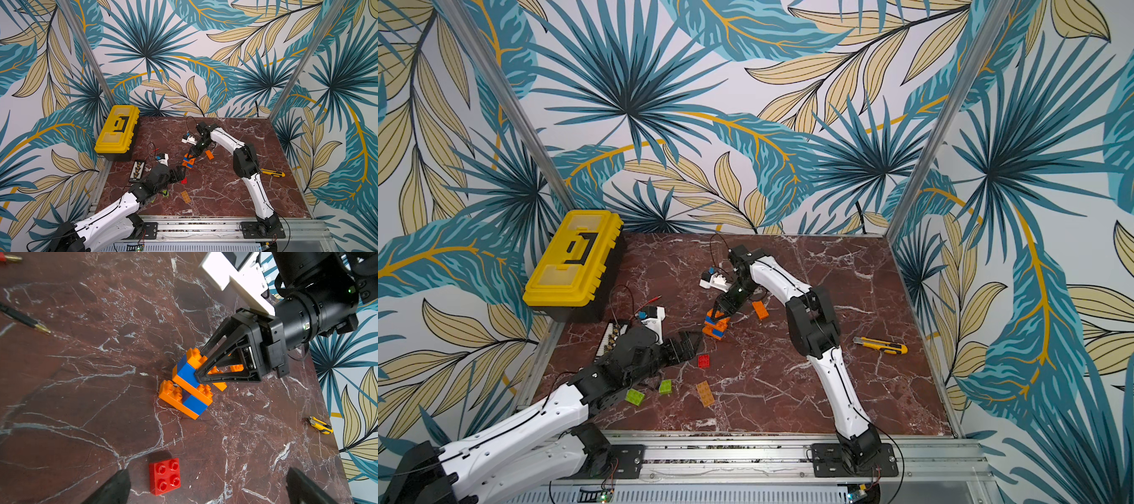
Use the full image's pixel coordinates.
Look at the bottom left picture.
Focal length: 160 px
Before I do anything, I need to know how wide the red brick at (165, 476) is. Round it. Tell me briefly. Around 3 centimetres across.
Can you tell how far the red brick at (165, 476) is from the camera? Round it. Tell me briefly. 19 centimetres, roughly.
